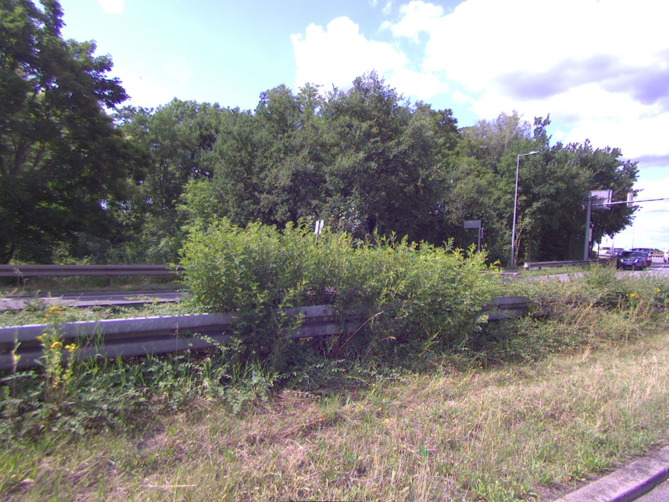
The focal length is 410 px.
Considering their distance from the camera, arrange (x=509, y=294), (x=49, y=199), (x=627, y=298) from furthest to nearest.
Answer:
1. (x=49, y=199)
2. (x=627, y=298)
3. (x=509, y=294)

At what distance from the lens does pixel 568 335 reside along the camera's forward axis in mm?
5677

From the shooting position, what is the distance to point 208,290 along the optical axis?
3539 mm

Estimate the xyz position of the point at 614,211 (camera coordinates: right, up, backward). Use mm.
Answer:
(28940, 3908, -43691)

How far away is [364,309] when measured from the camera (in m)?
4.36

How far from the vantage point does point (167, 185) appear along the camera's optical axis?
127 ft

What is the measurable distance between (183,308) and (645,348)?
244 inches

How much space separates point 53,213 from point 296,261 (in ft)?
46.1

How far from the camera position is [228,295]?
3.48 meters

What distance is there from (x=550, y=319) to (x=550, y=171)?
32329 mm

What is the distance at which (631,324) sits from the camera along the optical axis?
6453 millimetres

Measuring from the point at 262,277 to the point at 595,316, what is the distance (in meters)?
5.57

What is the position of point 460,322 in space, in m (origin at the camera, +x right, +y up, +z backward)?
(1.53, -0.84, -5.08)

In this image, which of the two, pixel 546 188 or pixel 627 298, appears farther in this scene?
pixel 546 188

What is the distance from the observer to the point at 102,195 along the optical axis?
15.5 metres

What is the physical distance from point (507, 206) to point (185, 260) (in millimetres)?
41263

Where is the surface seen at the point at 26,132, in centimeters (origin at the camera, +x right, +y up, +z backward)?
(-934, 344, -1219)

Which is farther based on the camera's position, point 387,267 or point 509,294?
point 509,294

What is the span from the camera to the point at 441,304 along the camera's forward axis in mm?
4680

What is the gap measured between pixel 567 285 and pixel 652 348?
4.26 feet

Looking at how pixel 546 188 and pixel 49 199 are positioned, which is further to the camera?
pixel 546 188

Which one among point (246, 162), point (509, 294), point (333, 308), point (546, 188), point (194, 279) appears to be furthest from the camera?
point (546, 188)

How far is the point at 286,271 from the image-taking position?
12.7ft
